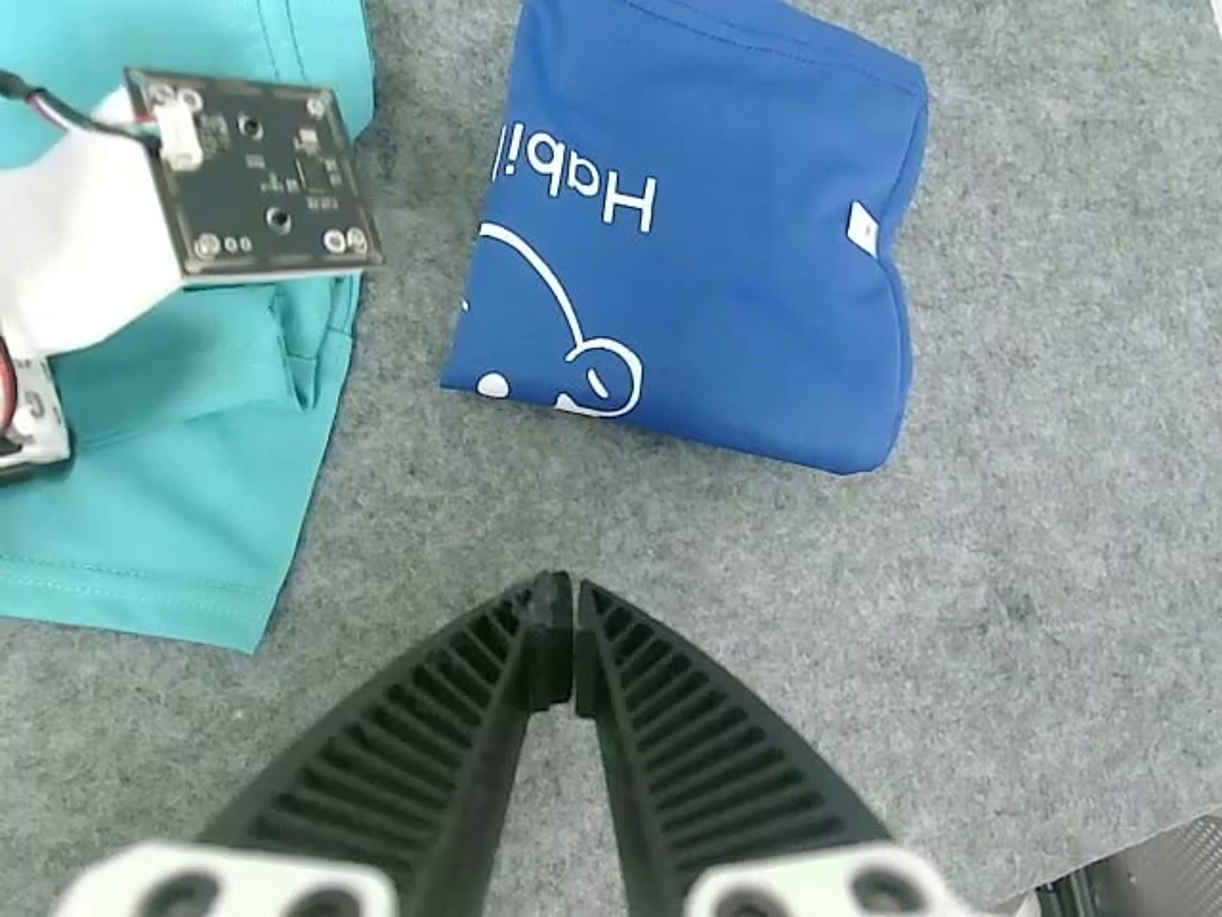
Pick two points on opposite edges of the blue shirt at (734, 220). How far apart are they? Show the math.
Actual span ≈ 14.3 cm
Edges: (493, 169), (892, 255)
Span in the image = √((892 - 493)² + (255 - 169)²) = 408 px
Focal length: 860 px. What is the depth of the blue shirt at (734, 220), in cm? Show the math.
Depth = focal length × actual span / span in the image = 860 × 14.3 / 408 = 30.1 cm
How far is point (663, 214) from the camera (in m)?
0.294
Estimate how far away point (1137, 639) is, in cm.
35.6
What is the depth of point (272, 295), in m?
0.269
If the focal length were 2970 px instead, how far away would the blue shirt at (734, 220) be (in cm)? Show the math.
Depth = focal length × actual span / span in the image = 2970 × 14.3 / 408 = 104.1 cm
